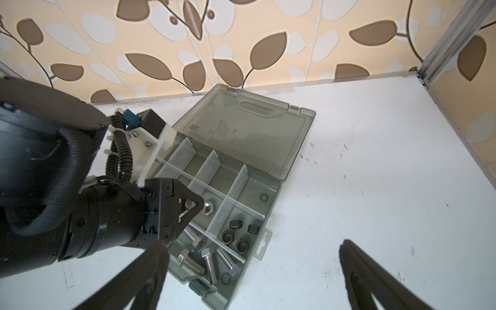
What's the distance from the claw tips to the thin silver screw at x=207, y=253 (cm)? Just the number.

23.2

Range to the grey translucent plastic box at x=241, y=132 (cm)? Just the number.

42.8

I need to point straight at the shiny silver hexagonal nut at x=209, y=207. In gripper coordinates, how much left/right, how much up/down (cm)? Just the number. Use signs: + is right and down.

-8.6, 16.3

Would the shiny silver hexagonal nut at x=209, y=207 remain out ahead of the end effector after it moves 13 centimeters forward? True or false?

true

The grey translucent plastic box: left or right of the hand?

left

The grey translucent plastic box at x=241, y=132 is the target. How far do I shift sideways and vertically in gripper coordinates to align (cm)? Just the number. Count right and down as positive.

-2.5, 6.9

